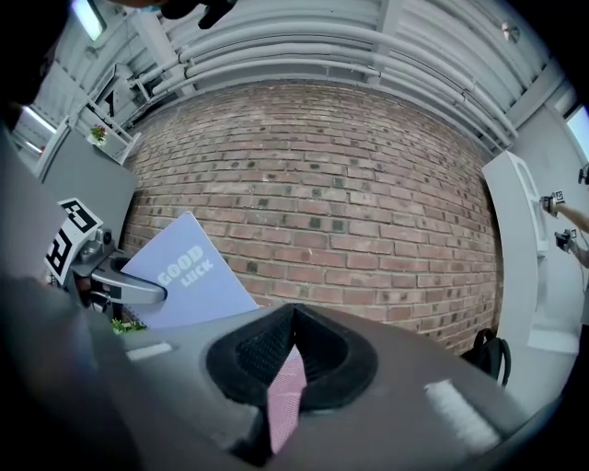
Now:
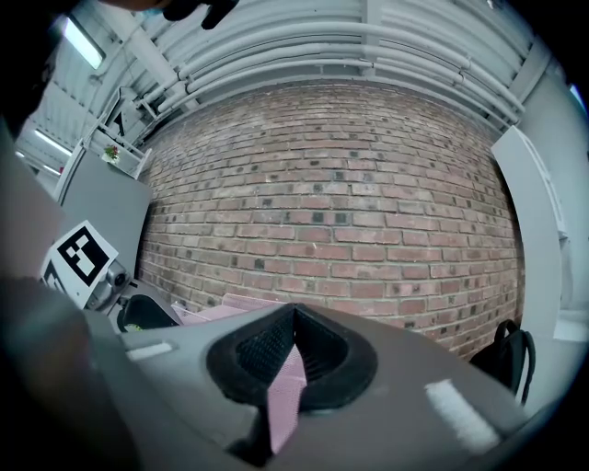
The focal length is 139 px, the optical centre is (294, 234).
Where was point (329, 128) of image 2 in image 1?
[331, 132]
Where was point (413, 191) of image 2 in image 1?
[407, 204]
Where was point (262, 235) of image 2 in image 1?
[256, 236]
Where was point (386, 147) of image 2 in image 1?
[385, 158]
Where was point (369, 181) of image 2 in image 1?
[367, 191]
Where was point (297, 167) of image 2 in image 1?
[297, 169]
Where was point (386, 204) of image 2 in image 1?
[382, 215]
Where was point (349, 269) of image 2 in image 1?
[343, 277]
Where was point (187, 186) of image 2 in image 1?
[176, 176]
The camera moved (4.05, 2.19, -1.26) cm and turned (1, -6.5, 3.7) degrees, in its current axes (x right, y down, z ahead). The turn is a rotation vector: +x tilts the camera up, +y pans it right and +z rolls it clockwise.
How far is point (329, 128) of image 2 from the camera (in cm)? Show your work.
Match in image 1: (331, 132)
Lens distortion: too large to triangulate
Depth: about 57.6 cm
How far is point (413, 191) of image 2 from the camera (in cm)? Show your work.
Match in image 1: (407, 204)
Lens distortion: too large to triangulate
Depth: about 44.2 cm
